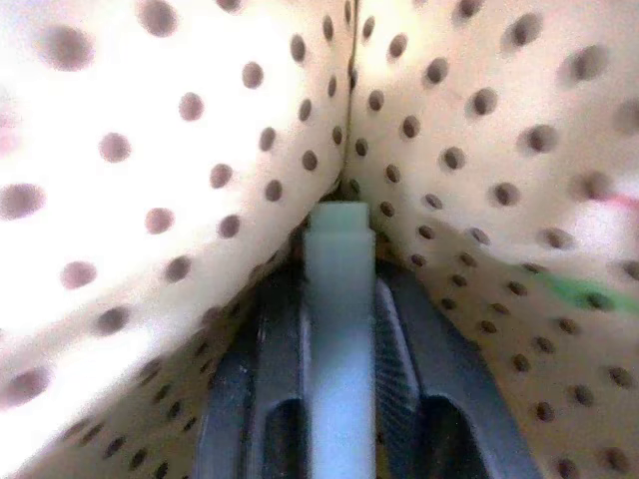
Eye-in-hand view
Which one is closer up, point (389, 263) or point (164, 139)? Point (164, 139).
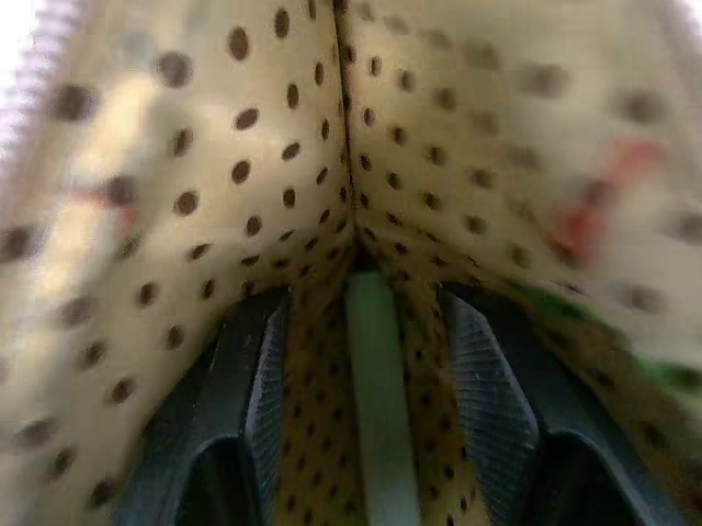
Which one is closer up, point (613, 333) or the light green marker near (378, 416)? Point (613, 333).
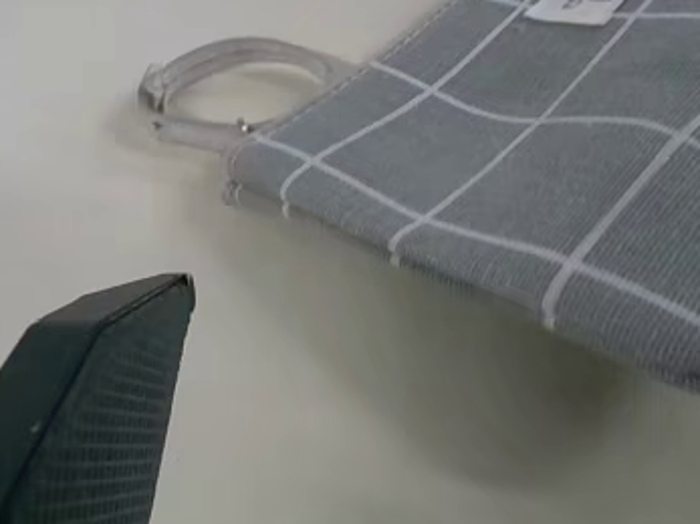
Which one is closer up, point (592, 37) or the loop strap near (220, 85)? Point (592, 37).
